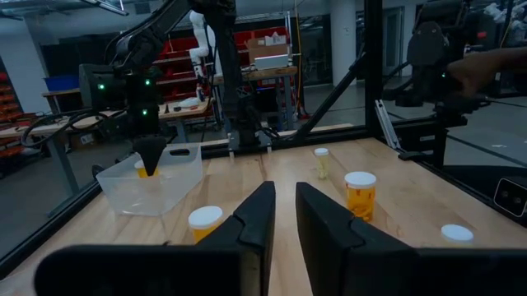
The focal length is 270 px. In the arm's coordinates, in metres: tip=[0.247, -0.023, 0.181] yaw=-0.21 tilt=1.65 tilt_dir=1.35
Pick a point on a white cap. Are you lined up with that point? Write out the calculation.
White cap: pixel (203, 218)
Where the gripper would land if lowered straight down: below the image
Gap right in the image ≈ -0.103 m
Gap up in the image ≈ 0.210 m
Image right, in the arm's axes = (cos(yaw), sin(yaw)) = (cos(-0.21), sin(-0.21)) = (0.978, -0.208)
Image up, in the arm's axes = (-sin(yaw), cos(yaw)) = (0.208, 0.978)
Move = gap right · image right + gap up · image up = -0.103 · (0.978, -0.208) + 0.210 · (0.208, 0.978) = (-0.057, 0.227) m
Target = tip + move = (0.247, -0.023) + (-0.057, 0.227) = (0.190, 0.204) m
Distance to move = √((-0.057)² + 0.227²) = 0.234 m
Lined up (within 0.02 m)? 0.234 ≥ 0.02, so no
